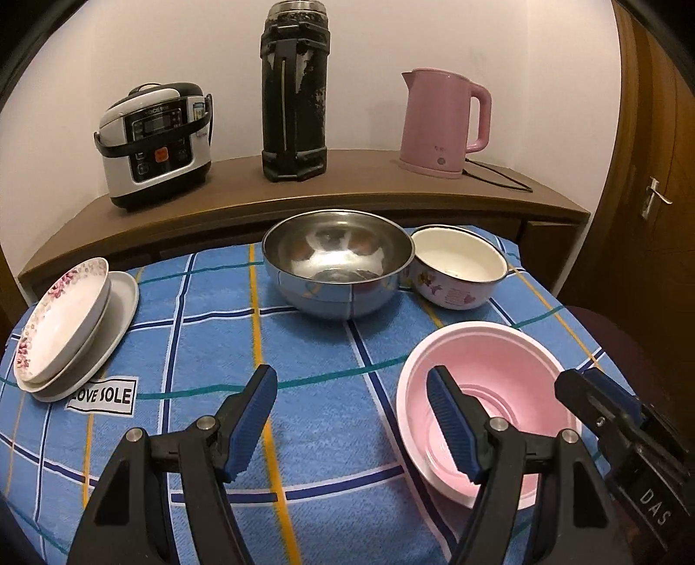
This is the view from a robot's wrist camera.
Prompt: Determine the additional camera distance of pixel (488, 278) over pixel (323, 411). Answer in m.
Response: Around 0.090 metres, I think.

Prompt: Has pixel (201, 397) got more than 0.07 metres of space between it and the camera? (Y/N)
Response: Y

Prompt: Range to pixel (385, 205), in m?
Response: Pixel (385, 205) sits about 0.369 metres away.

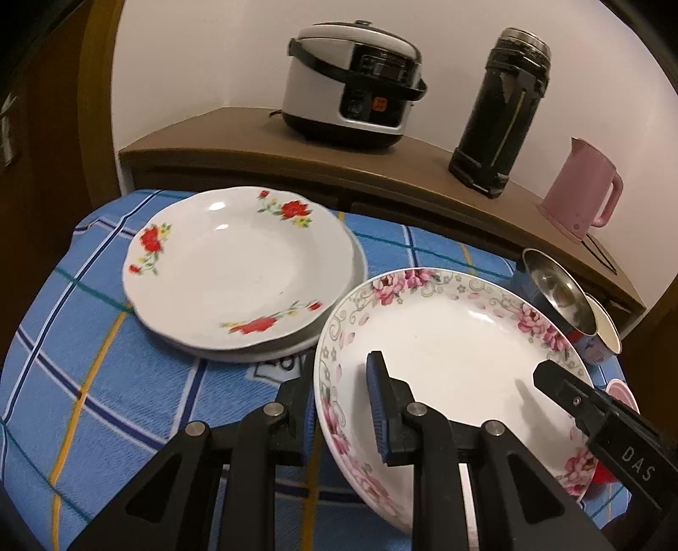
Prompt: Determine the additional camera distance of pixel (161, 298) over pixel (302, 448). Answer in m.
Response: Around 0.078 metres, I think.

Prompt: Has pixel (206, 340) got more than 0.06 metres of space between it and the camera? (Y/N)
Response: Y

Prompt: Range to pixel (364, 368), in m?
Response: Pixel (364, 368) sits about 0.132 metres away.

